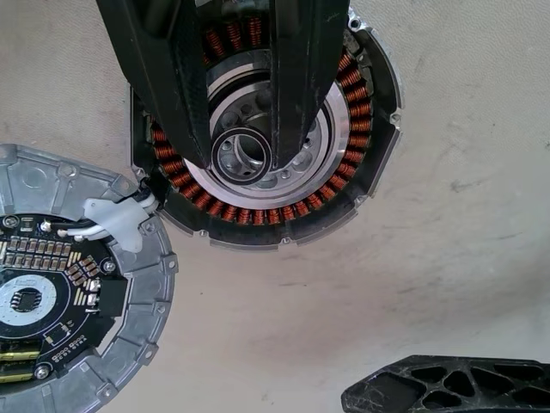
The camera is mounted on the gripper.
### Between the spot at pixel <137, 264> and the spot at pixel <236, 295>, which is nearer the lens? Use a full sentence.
Measured from the camera, the closer of the spot at pixel <236, 295> and the spot at pixel <137, 264> is the spot at pixel <137, 264>.

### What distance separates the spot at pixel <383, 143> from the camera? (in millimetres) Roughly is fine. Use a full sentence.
Measured from the camera, the spot at pixel <383, 143> is 110 millimeters away.

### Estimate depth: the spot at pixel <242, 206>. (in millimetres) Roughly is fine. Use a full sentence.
The spot at pixel <242, 206> appears at a camera distance of 118 millimeters.

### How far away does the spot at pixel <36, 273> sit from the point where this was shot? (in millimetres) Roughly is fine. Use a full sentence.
In camera coordinates, the spot at pixel <36, 273> has a depth of 94 millimeters.

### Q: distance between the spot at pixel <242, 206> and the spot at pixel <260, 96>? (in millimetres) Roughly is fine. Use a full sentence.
In the real scene, the spot at pixel <242, 206> and the spot at pixel <260, 96> are separated by 40 millimeters, point to point.

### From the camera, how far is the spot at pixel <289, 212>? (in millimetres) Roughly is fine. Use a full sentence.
The camera is separated from the spot at pixel <289, 212> by 123 millimeters.

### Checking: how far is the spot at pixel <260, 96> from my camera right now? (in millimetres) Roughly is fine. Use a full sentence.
From the viewpoint of this photo, the spot at pixel <260, 96> is 93 millimeters away.

